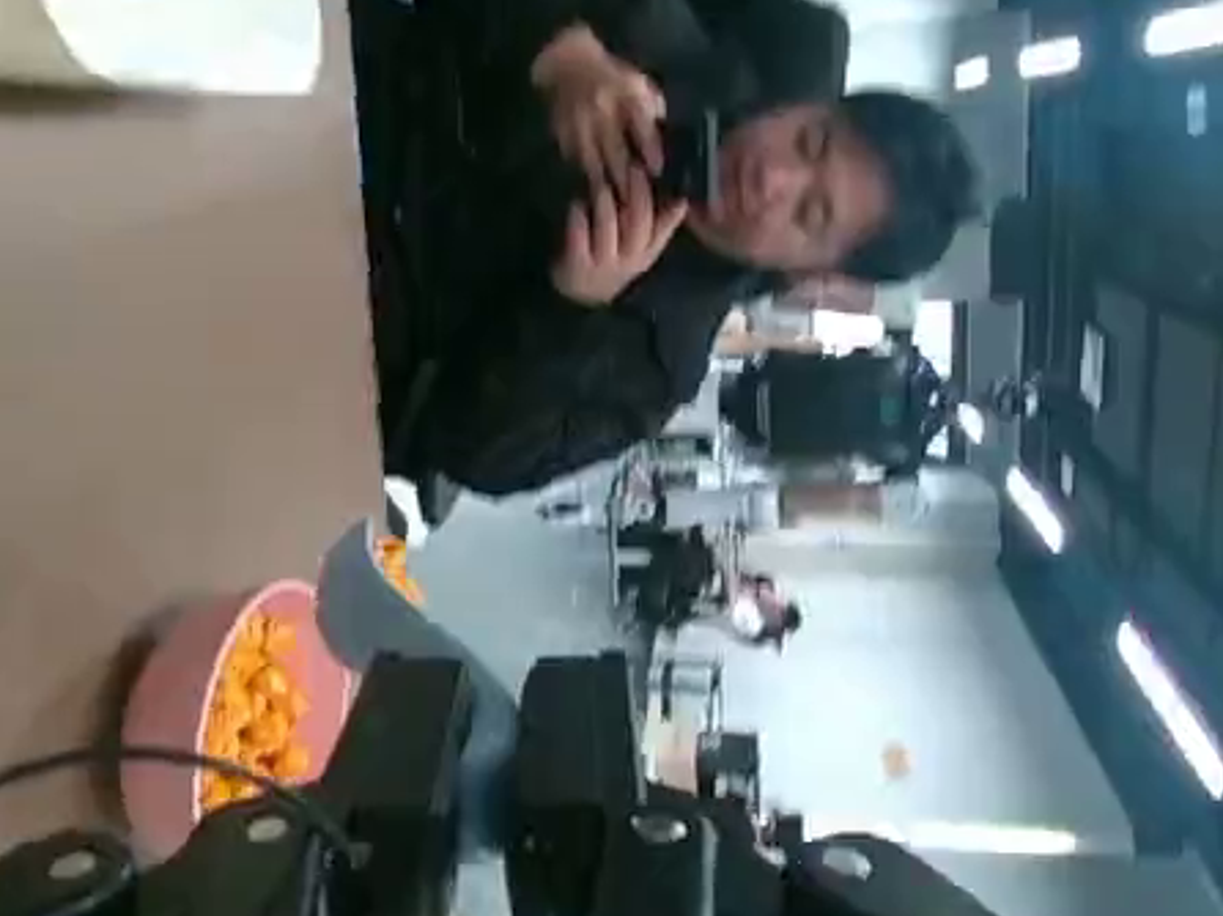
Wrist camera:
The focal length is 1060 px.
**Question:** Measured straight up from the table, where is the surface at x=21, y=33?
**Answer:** Its height is 48 millimetres.

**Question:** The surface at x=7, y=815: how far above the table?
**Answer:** It's 0 millimetres up.

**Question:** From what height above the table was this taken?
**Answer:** It's 266 millimetres up.

